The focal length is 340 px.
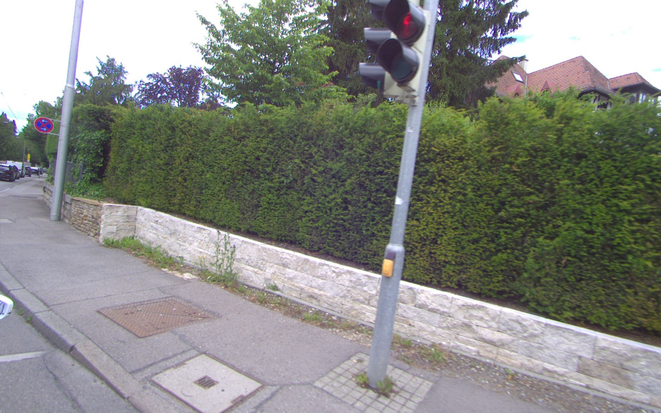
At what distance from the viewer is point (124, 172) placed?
873 cm

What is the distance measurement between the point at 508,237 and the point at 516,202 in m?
0.41

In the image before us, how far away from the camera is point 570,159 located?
3690 mm

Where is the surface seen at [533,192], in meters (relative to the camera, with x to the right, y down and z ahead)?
(2.27, -0.25, 3.82)

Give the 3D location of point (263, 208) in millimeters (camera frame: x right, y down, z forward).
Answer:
(-1216, -125, 5995)

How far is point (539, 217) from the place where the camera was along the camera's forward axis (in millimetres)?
3832

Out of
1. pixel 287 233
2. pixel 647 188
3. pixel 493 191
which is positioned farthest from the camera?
pixel 287 233

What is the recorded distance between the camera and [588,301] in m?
3.43

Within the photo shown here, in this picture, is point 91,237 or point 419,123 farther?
point 91,237

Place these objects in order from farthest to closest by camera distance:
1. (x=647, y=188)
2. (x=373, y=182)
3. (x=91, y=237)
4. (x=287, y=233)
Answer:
(x=91, y=237), (x=287, y=233), (x=373, y=182), (x=647, y=188)

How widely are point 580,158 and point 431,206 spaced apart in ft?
5.39

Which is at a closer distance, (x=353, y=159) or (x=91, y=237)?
(x=353, y=159)

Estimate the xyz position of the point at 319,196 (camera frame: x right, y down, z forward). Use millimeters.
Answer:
(-196, -283, 5247)

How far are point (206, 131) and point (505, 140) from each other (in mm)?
5664

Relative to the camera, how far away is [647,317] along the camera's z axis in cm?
327

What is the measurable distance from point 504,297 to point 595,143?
188 cm

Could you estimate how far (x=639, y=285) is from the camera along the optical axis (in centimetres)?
329

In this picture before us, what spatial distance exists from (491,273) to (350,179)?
7.36 feet

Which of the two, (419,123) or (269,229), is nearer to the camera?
(419,123)

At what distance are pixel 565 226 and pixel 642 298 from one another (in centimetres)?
103

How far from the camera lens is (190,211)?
7.20 m

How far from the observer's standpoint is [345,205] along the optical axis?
508 cm

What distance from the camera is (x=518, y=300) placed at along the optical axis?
12.9 feet
